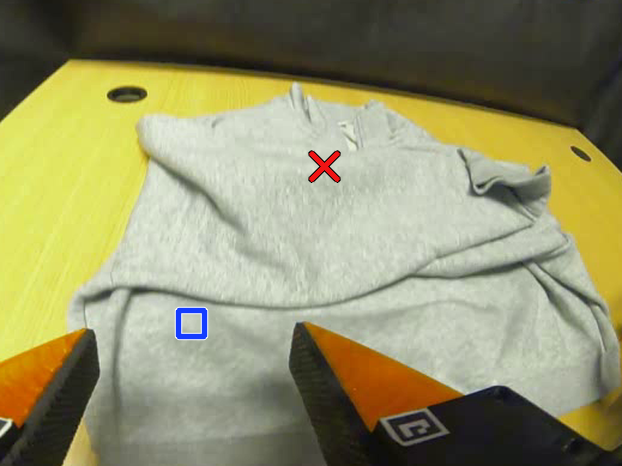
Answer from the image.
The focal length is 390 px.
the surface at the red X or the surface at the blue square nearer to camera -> The surface at the blue square
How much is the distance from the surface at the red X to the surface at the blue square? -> ~17.0 centimetres
